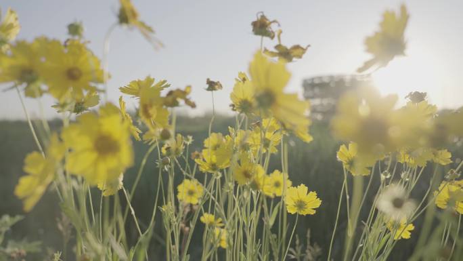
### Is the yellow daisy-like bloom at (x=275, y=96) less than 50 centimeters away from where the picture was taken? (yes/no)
Yes

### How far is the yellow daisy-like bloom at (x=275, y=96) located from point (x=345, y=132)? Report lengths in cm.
4.8 centimeters

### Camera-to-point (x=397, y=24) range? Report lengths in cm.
30.2 centimeters

